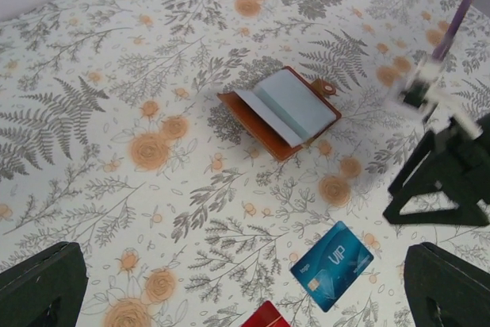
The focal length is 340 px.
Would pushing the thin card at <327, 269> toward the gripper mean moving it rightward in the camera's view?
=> no
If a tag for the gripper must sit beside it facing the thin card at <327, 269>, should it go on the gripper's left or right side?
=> right
